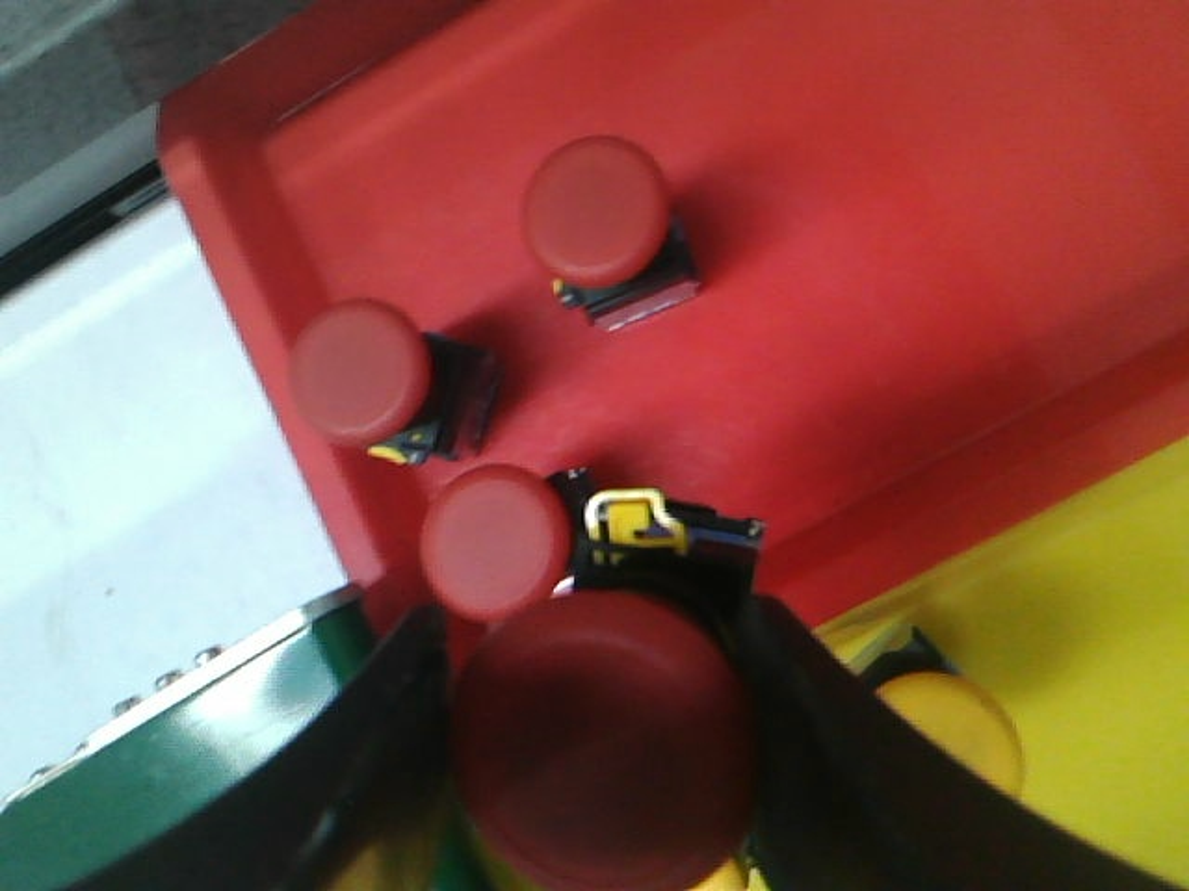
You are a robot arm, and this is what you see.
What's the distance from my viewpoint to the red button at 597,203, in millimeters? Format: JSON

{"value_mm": 231}

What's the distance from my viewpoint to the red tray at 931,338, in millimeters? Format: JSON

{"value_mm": 286}

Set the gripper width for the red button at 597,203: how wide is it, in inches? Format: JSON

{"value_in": 1.4}

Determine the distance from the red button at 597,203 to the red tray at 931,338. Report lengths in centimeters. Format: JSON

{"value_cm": 12.2}

